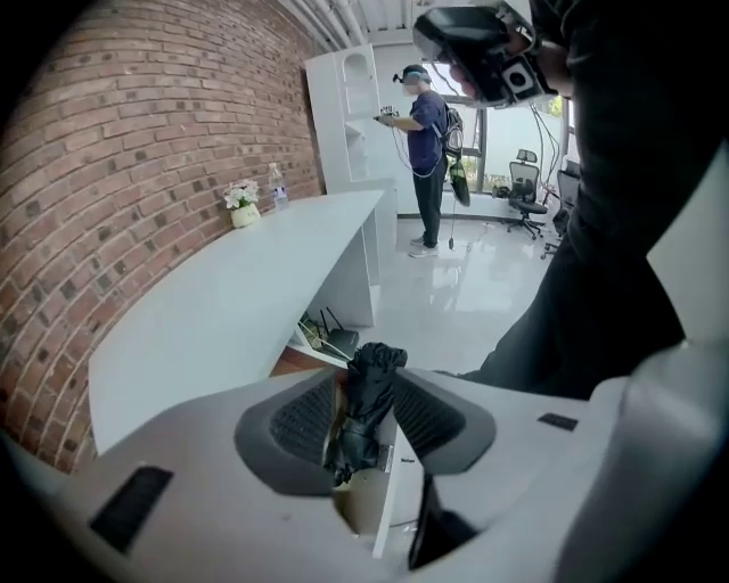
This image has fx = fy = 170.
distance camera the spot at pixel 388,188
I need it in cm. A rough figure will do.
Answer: 134 cm
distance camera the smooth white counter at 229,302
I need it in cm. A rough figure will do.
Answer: 23 cm
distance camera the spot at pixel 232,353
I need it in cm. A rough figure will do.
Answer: 15 cm
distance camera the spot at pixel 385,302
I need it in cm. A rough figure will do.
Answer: 125 cm
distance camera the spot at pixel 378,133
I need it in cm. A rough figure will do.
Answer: 195 cm
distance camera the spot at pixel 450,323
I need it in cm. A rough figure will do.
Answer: 105 cm
